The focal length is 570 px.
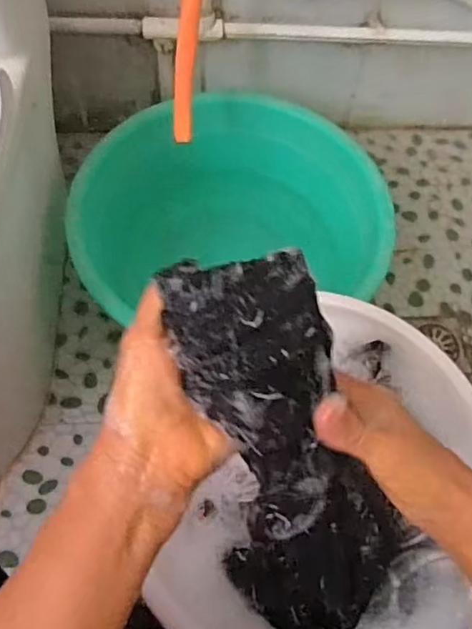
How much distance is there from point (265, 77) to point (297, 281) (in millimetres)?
864

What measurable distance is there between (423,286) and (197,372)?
2.578ft

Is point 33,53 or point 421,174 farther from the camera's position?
point 421,174

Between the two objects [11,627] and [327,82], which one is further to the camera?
[327,82]

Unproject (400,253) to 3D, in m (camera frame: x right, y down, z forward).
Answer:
(0.303, -0.114, 1.047)

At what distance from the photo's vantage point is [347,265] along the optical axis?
2.863 ft

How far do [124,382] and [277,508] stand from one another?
0.131 meters

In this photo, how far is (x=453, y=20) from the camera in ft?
3.134

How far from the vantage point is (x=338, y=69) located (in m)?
1.039

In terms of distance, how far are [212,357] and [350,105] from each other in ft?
3.110

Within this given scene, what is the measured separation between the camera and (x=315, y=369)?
34.5cm

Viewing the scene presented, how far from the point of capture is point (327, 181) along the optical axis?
3.166 feet

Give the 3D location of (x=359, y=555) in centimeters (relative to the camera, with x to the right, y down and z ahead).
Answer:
(9.6, 18.6, 45.3)

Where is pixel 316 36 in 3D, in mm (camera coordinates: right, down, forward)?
(139, -480, 963)

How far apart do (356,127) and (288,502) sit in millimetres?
976

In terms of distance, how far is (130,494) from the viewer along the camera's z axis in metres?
0.311

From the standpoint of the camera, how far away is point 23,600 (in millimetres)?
293

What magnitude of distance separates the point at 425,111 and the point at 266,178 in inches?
14.67

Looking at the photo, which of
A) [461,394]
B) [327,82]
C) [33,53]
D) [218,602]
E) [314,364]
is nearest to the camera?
[314,364]

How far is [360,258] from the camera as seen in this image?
2.822 ft

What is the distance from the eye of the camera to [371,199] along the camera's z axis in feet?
2.926

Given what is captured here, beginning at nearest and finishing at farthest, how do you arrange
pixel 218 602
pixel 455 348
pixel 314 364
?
1. pixel 314 364
2. pixel 218 602
3. pixel 455 348
